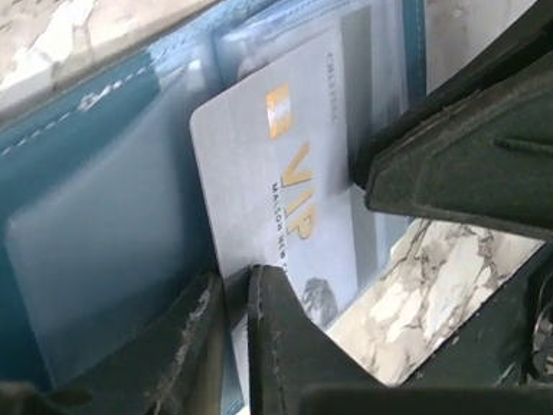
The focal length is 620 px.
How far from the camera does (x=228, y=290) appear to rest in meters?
0.149

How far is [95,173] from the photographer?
0.120 metres

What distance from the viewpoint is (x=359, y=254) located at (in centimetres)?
19.3

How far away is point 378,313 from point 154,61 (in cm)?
14.4

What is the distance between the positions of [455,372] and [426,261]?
0.092 m

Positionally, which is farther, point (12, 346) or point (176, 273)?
point (176, 273)

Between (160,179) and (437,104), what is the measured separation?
0.263 ft

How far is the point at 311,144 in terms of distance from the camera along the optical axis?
16.3 cm

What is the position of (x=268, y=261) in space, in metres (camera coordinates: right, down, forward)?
(-0.002, 0.014, 0.158)

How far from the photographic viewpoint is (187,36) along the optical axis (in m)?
0.129

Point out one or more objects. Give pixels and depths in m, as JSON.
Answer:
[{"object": "card holder", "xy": [15, 222], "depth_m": 0.109}, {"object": "silver card", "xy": [287, 179], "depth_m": 0.158}]

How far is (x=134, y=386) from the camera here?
0.077 metres

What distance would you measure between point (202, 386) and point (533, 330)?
0.344 meters

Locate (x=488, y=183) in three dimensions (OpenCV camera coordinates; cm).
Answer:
(5.5, -0.6, 16.2)

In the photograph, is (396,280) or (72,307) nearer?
(72,307)

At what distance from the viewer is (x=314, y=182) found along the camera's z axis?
167 millimetres

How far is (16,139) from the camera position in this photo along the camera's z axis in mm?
106
